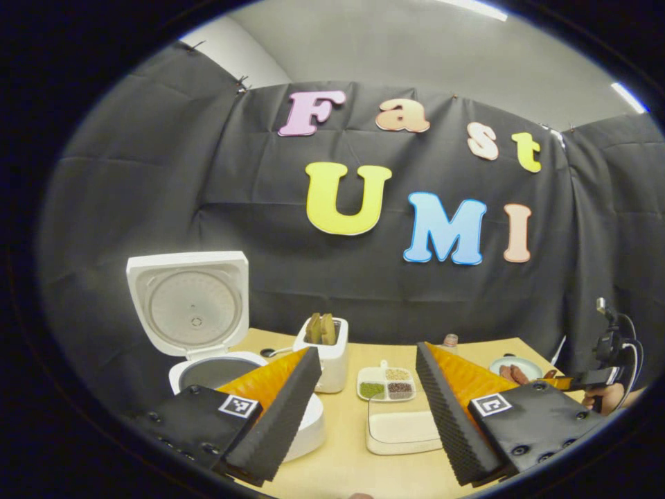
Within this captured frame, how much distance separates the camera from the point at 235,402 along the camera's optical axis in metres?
0.068

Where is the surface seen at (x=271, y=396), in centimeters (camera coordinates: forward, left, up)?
(8.4, 3.4, -8.1)

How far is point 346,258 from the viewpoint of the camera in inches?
36.90

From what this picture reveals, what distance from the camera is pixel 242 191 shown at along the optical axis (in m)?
0.950

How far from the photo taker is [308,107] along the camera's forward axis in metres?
0.914

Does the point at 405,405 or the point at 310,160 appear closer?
the point at 405,405

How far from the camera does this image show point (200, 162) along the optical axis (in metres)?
0.876

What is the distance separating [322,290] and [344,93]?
44.53 inches

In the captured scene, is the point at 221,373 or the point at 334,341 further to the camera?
the point at 334,341

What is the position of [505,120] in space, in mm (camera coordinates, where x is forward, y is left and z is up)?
(747, -929, 854)

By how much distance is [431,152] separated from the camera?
85.7 cm

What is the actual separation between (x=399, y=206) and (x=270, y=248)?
0.599 metres

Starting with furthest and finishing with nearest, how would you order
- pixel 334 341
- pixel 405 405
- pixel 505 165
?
pixel 505 165, pixel 334 341, pixel 405 405

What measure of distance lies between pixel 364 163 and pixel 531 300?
1.185 metres

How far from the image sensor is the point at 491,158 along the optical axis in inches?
31.33

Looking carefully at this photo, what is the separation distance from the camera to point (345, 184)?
0.919m

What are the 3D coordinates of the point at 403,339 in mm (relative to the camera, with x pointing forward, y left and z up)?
(926, -323, -484)

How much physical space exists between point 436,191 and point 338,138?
52.1cm

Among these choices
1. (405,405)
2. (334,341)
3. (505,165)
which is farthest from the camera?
(505,165)

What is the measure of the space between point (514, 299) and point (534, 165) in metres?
0.833

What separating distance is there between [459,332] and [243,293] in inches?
37.77

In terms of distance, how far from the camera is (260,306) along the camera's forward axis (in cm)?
97.7
